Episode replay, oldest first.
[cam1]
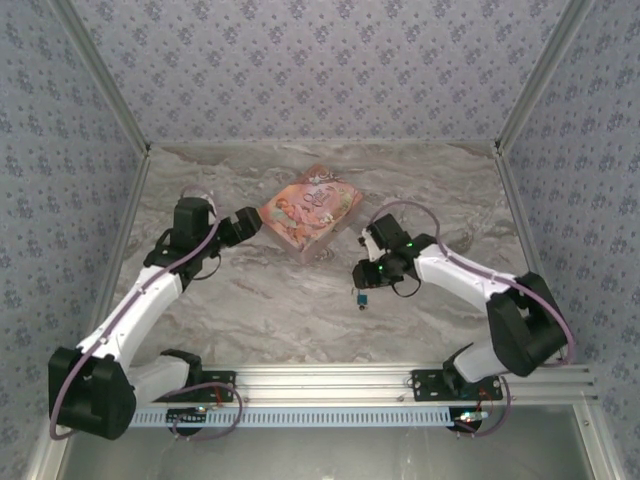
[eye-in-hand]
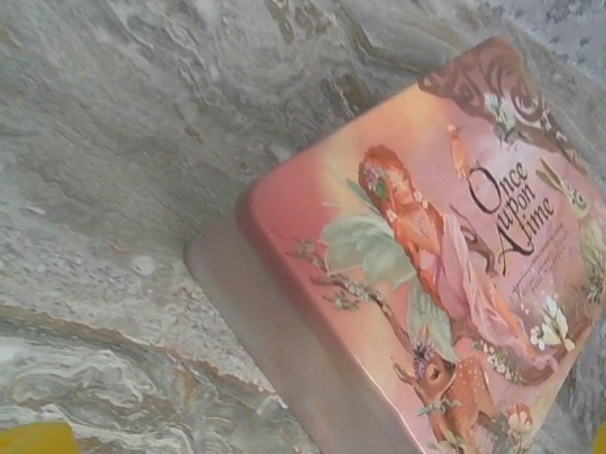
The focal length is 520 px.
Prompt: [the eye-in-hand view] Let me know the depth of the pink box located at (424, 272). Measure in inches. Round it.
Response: I'd say 9 inches.

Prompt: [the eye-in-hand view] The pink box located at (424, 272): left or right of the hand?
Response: Looks like right.

